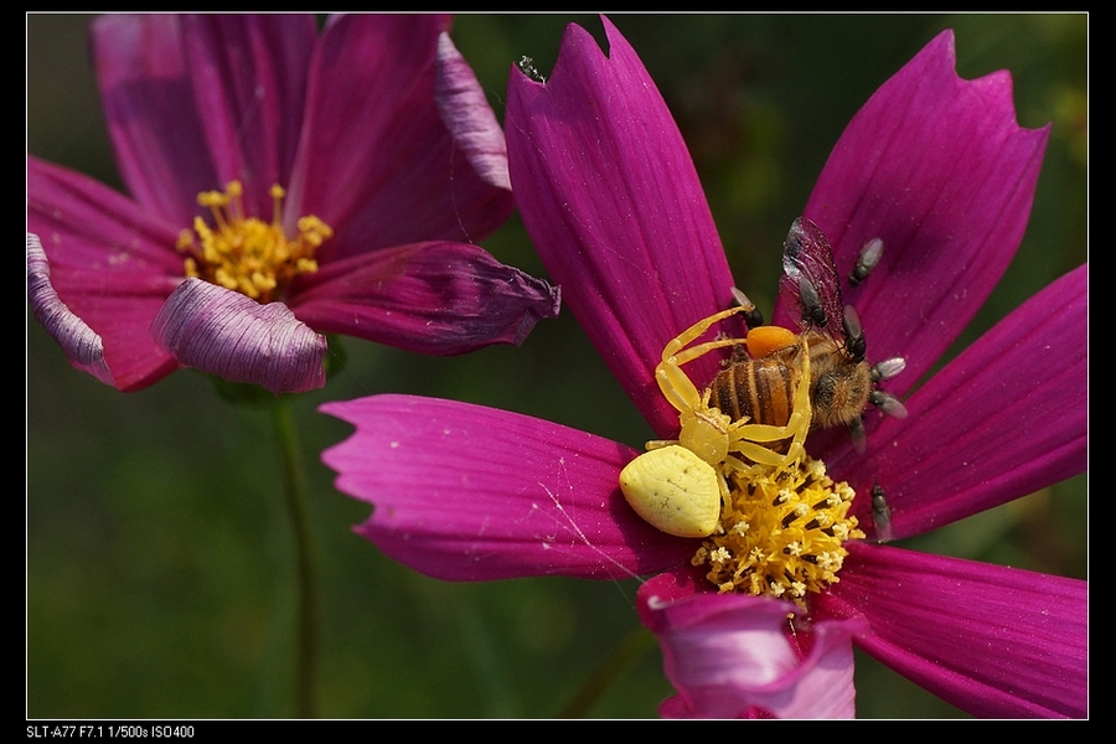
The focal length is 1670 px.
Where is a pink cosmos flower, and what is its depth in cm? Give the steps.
Location: (675, 280)
Opposite edges: (327, 404), (1084, 466)
Span in the image = √((1084 − 327)² + (466 − 404)²) = 760 px
Real span ≈ 5.0 cm
Distance from the camera = focal length × real span / span in the image = 1670 × 5.0 / 760 = 11.0 cm
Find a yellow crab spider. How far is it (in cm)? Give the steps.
Location: (714, 433)
Opposite edges: (650, 522), (786, 331)
Span in the image = √((786 − 650)² + (522 − 331)²) = 234 px
Real span ≈ 1.5 cm
Distance from the camera = focal length × real span / span in the image = 1670 × 1.5 / 234 = 10.7 cm
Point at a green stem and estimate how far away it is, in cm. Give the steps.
Location: (300, 552)
Opposite edges: (285, 396), (313, 716)
Span in the image = √((313 − 285)² + (716 − 396)²) = 321 px
Real span ≈ 2.3 cm
Distance from the camera = focal length × real span / span in the image = 1670 × 2.3 / 321 = 12.0 cm
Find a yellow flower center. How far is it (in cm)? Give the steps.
Location: (780, 531)
Opposite edges: (706, 577), (851, 489)
Span in the image = √((851 − 706)² + (577 − 489)²) = 170 px
Real span ≈ 1.1 cm
Distance from the camera = focal length × real span / span in the image = 1670 × 1.1 / 170 = 10.8 cm
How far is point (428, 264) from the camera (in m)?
0.110
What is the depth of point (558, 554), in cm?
10.1
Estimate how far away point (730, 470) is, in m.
0.111
